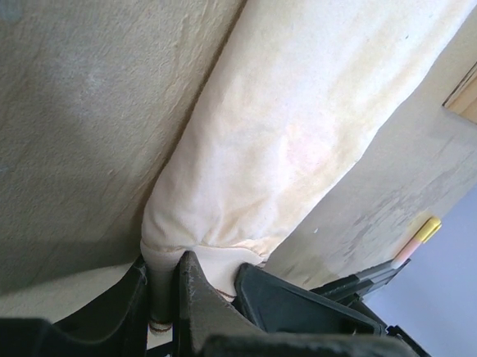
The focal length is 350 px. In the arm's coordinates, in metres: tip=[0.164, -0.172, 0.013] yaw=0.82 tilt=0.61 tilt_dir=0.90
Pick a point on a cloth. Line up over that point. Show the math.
Cloth: pixel (325, 61)
Spot straight below the gripper: (158, 243)
Error right in the picture ≈ 0.058 m
Error up in the picture ≈ 0.074 m
Picture right, in the arm's axes = (cos(yaw), sin(yaw)) = (cos(0.82), sin(0.82)) = (0.682, 0.731)
Picture up, in the arm's axes = (-sin(yaw), cos(yaw)) = (-0.731, 0.682)
Move = error right · picture right + error up · picture up = 0.058 · (0.682, 0.731) + 0.074 · (-0.731, 0.682) = (-0.015, 0.093) m
New position = tip + move = (0.164, -0.172) + (-0.015, 0.093) = (0.149, -0.079) m
Length of the move = √((-0.015)² + 0.093²) = 0.094 m
Lined up before moving (within 0.02 m)? 0.094 ≥ 0.02, so no
